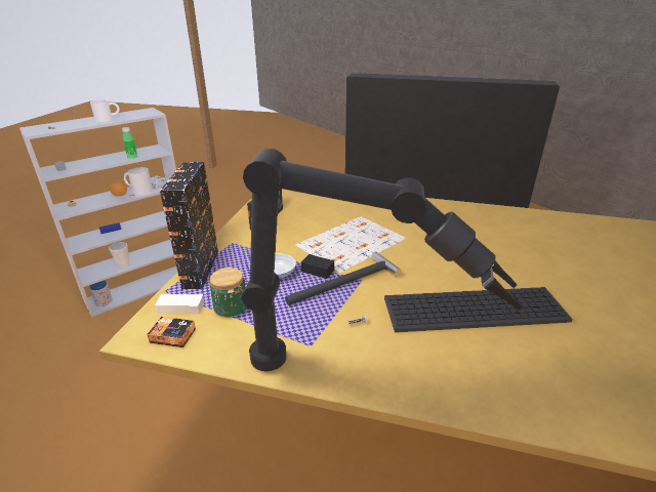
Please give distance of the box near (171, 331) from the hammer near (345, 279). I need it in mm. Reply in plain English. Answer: Measured in 3D, the distance from the box near (171, 331) to the hammer near (345, 279) is 458 mm.
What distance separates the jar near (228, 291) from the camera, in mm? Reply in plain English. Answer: The jar near (228, 291) appears at a camera distance of 1029 mm.
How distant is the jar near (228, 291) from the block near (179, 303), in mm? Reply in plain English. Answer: Measured point to point, the block near (179, 303) and the jar near (228, 291) are 144 mm apart.
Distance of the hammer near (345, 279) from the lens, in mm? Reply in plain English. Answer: In camera coordinates, the hammer near (345, 279) has a depth of 1172 mm.
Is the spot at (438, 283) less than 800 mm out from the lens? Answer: No.
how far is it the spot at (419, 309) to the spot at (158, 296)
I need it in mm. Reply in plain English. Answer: A string stretched from the spot at (419, 309) to the spot at (158, 296) would measure 681 mm.
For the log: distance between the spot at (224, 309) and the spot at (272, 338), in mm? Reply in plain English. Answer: The vector from the spot at (224, 309) to the spot at (272, 338) has a length of 208 mm.
